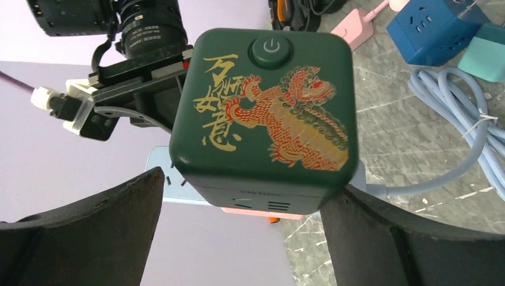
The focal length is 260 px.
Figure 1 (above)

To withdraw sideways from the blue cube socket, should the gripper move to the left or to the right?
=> left
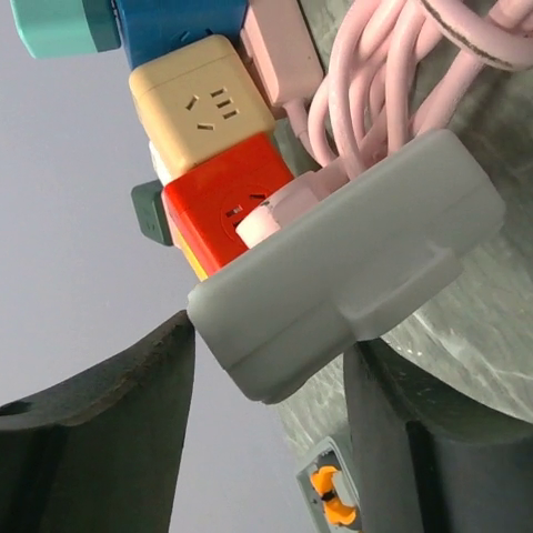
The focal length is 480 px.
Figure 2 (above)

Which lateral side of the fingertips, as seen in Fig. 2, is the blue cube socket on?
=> left
